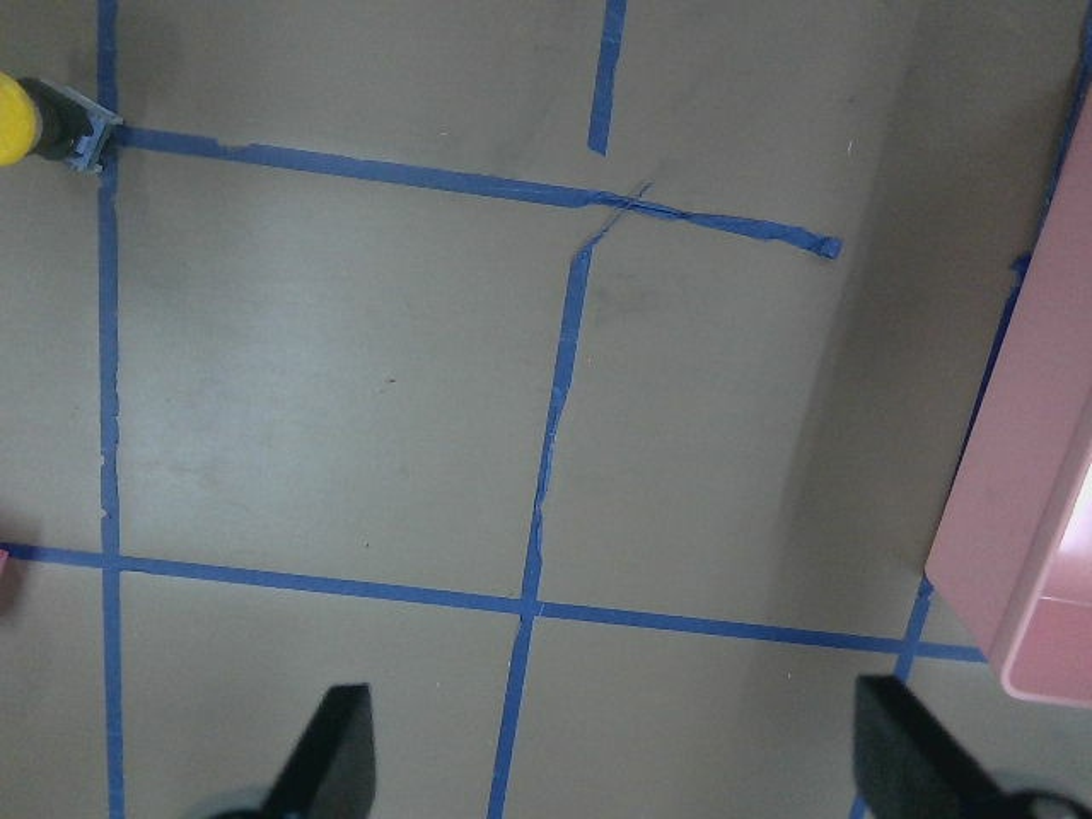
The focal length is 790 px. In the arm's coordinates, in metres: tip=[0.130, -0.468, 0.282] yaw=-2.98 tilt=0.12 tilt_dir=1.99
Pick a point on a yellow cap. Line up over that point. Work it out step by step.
Yellow cap: at (17, 106)
Spot straight below the gripper: (558, 404)
Offset right in the picture: about -0.219 m
Offset up in the picture: about 0.149 m
Picture right, in the arm's axes = (cos(yaw), sin(yaw)) = (cos(-2.98), sin(-2.98)) = (-0.987, -0.161)
Picture up, in the arm's axes = (-sin(yaw), cos(yaw)) = (0.161, -0.987)
Move = offset right * picture right + offset up * picture up = -0.219 * (-0.987, -0.161) + 0.149 * (0.161, -0.987) = (0.240, -0.112) m
New position = tip + move = (0.130, -0.468) + (0.240, -0.112) = (0.370, -0.580) m
Length of the move = sqrt(0.240^2 + (-0.112)^2) = 0.265 m
Lined up before the move (within 0.02 m)? 0.265 >= 0.02, so no
